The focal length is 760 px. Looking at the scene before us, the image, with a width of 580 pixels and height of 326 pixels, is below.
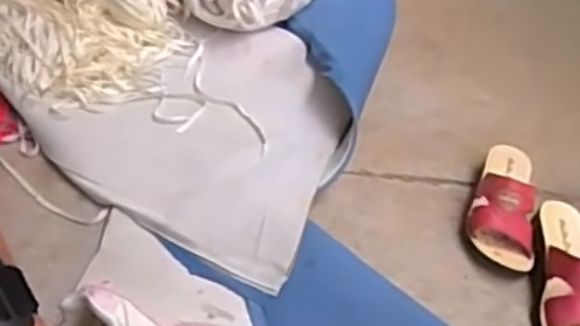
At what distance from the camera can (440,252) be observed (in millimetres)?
1035

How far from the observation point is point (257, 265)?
3.102 ft

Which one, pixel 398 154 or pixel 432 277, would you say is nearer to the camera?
pixel 432 277

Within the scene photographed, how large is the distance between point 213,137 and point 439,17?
569 millimetres

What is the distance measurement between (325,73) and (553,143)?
1.224ft

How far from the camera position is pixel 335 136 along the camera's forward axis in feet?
3.609

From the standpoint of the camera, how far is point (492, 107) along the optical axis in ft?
4.225

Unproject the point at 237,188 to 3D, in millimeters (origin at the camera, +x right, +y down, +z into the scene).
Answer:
(-70, 34, 1013)

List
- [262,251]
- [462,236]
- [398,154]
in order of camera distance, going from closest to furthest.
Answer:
[262,251], [462,236], [398,154]

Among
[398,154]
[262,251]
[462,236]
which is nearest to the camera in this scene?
[262,251]

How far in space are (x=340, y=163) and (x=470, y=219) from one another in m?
0.185

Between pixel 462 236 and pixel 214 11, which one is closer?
pixel 462 236

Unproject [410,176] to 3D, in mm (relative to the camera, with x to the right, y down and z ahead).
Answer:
(172, 19, 1139)

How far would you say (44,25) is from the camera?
113.3 centimetres

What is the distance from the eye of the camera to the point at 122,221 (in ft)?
3.193

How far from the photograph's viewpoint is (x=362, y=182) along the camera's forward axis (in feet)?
3.671

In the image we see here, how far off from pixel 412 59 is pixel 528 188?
38.5 centimetres

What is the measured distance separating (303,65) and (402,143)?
191 millimetres

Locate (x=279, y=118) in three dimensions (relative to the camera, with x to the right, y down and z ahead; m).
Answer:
(-0.017, -0.065, 1.120)

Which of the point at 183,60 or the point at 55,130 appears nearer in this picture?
the point at 55,130

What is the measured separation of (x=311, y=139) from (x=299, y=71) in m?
0.144

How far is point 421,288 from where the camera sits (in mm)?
985

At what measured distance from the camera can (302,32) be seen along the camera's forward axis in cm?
125.4
